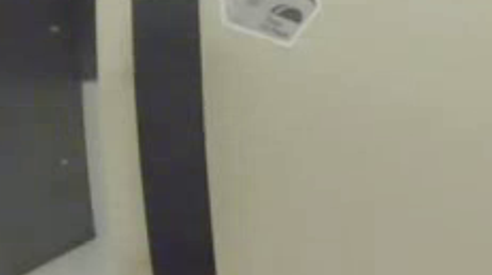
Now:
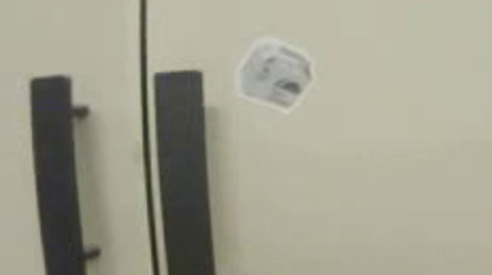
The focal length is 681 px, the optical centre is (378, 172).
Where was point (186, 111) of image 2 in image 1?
[180, 37]
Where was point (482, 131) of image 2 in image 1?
[491, 66]
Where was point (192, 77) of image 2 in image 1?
out of view
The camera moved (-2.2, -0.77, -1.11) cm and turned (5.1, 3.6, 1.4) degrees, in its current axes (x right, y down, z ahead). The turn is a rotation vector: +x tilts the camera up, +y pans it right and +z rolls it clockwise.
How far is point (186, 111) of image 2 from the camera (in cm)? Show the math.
Match in image 1: (180, 37)
Lens distortion: too large to triangulate
Depth by eye: about 40.1 cm
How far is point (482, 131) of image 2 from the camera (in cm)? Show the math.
Match in image 1: (491, 66)
Lens distortion: too large to triangulate
Depth by eye: about 39.2 cm
